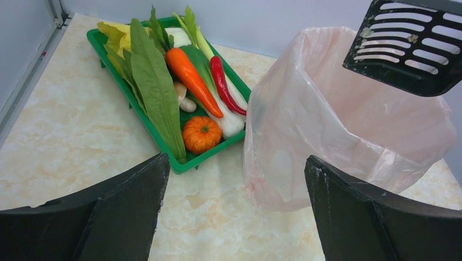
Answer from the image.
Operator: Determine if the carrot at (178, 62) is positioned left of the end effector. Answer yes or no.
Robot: Yes
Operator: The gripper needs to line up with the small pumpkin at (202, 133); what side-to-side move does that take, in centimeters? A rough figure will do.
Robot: left 6
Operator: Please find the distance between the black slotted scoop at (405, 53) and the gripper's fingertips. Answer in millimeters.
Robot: 245
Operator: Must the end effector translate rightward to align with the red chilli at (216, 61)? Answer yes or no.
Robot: No
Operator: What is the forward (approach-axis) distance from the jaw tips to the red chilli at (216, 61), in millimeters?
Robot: 362
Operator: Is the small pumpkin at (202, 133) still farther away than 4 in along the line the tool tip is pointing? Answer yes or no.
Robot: Yes
